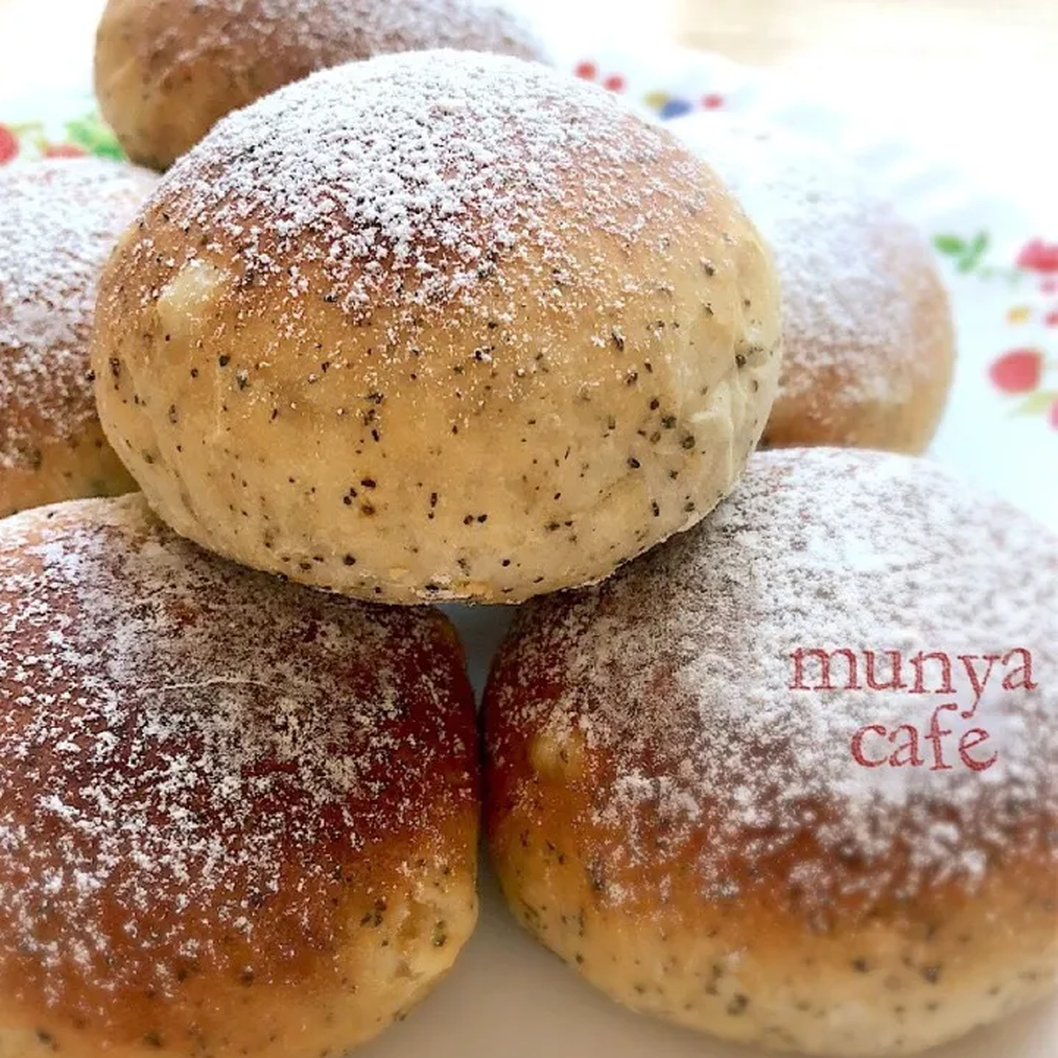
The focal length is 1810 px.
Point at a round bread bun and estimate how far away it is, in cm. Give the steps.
Position in the image: (435, 333)
Edge pixels: (94, 351), (775, 322)
Size in pixels = √((775 − 94)² + (351 − 322)²) = 682 px
True size ≈ 8.3 cm
Depth = focal length × true size / size in pixels = 1810 × 8.3 / 682 = 22.0 cm
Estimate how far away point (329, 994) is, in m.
0.224
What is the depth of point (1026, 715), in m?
0.226
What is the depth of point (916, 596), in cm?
23.5
